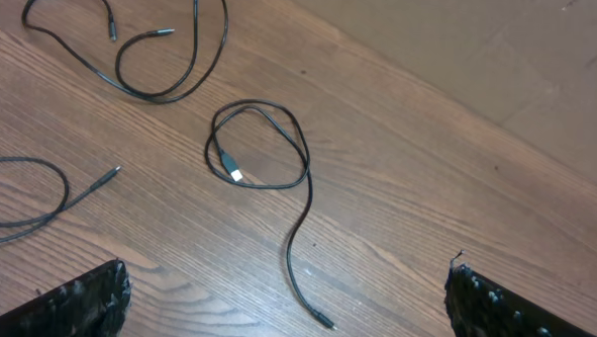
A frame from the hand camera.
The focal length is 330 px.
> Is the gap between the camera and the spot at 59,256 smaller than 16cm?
nope
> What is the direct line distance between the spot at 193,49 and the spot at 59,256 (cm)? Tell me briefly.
Measured in 3D, the distance from the spot at 193,49 to the spot at 59,256 is 35cm.
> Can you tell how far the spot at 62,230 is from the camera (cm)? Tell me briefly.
In this image, the depth of the spot at 62,230 is roughly 37cm.
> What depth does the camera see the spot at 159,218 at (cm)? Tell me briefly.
From the viewpoint of this photo, the spot at 159,218 is 40cm away.
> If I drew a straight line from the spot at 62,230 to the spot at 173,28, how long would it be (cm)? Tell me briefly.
A string stretched from the spot at 62,230 to the spot at 173,28 would measure 35cm.
